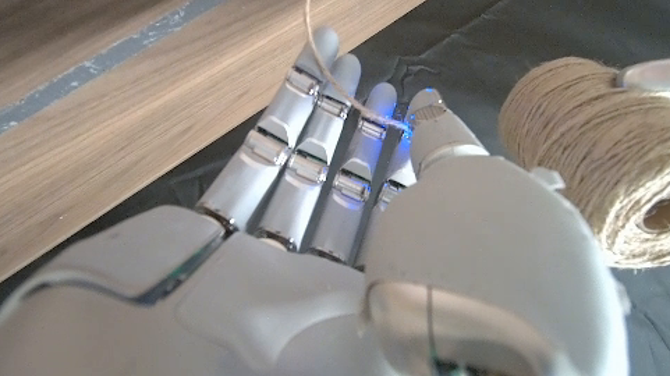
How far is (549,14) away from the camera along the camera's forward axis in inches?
22.86

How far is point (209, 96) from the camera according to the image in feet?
1.156

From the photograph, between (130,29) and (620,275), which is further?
(620,275)

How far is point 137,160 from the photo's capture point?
373 millimetres

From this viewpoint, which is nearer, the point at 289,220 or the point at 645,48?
the point at 289,220

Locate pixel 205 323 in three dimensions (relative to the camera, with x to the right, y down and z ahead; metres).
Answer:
(-0.024, 0.023, 0.058)

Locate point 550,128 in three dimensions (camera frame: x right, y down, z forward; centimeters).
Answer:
(11.2, -2.8, 15.6)

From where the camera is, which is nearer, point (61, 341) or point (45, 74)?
point (61, 341)

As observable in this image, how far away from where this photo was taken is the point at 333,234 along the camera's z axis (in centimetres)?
11.1

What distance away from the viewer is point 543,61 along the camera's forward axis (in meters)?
0.555

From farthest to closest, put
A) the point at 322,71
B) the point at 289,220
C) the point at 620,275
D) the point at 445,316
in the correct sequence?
the point at 620,275 → the point at 322,71 → the point at 289,220 → the point at 445,316

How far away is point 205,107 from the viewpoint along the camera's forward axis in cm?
36.5

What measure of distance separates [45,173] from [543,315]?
372 millimetres

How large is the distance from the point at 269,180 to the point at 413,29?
0.528m

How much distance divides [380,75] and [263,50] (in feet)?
0.778

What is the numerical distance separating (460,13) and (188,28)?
502 millimetres

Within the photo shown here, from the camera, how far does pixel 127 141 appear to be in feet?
1.056

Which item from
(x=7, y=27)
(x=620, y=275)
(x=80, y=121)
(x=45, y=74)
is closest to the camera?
(x=7, y=27)

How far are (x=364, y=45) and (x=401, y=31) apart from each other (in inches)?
2.92

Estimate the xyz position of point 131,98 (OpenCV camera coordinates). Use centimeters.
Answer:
(-17.3, -7.1, 26.9)

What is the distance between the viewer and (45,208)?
332 mm

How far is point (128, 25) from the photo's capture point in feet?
0.672

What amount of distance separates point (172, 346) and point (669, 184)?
177 millimetres
